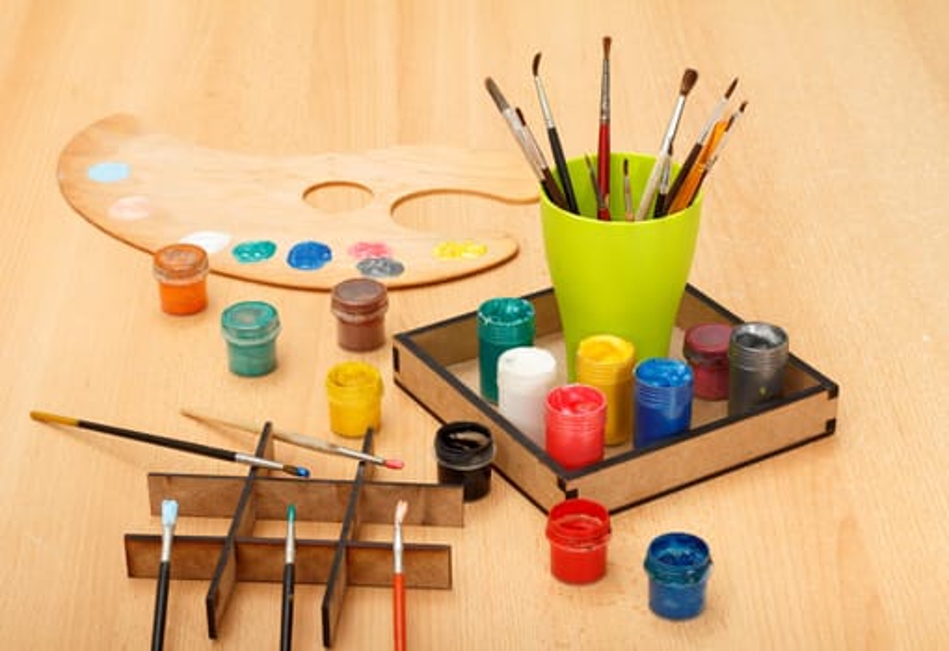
From the image, estimate how long the wooden artist palette really is. I need it in m.
I'd guess 0.32 m.
Let's figure out how wide the small paint pot near (609,380) is. I need it in m.
It measures about 0.03 m.
Test: the green plastic cup near (618,263) width greater than 0.04 m? Return a boolean.
true
Using depth, how far is the wooden tray near (624,465) from the green plastic cup near (618,263) (m)?
The distance is about 0.12 m.
How much does the small paint pot near (609,380) measure along its longest side (m)?
It comes to about 0.06 m.
